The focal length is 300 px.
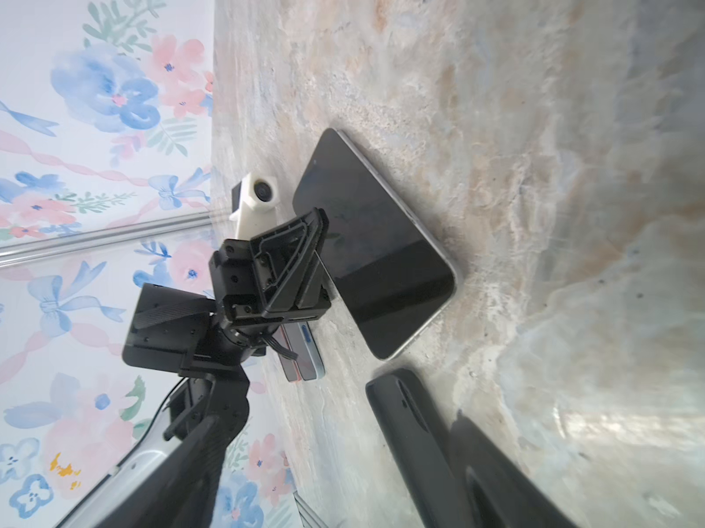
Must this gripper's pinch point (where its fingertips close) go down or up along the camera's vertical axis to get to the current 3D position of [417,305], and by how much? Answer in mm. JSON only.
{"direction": "up", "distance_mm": 28}

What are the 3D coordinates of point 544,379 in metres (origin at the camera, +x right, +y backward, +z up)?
(0.084, -0.135, -0.048)

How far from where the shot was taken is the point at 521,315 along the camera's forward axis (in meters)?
0.137

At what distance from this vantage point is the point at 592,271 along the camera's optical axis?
0.366 feet

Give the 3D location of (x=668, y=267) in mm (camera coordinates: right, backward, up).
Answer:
(96, -96, -1)

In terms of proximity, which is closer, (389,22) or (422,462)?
(389,22)

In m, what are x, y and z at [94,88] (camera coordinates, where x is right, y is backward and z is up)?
(-0.393, -0.432, 0.252)

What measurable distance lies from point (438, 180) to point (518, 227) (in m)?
0.045

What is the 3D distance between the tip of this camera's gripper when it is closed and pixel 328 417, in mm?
320

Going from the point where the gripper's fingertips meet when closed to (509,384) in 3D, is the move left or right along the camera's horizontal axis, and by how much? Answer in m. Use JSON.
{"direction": "right", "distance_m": 0.083}

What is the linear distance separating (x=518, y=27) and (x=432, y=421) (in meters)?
0.201

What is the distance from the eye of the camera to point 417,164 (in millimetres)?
165

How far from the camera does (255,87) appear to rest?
33.1cm

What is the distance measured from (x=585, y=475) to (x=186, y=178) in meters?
0.790

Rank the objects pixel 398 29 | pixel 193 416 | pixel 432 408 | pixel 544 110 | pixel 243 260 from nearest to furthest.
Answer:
pixel 544 110 < pixel 398 29 < pixel 432 408 < pixel 243 260 < pixel 193 416

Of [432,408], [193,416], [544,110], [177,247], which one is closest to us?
[544,110]

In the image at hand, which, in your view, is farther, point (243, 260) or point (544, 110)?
point (243, 260)

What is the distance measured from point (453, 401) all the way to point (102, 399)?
778mm

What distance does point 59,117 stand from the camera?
17.50 inches

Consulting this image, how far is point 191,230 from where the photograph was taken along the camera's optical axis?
84.4 cm

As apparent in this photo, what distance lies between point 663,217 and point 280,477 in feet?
2.770

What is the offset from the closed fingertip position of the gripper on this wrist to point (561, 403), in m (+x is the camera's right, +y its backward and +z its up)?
(0.096, -0.038, -0.005)

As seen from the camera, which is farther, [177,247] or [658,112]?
[177,247]

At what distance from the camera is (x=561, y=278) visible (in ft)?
0.395

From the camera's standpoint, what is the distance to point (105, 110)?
46.8 cm

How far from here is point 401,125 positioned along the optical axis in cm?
16.7

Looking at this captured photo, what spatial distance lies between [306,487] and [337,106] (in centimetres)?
65.2
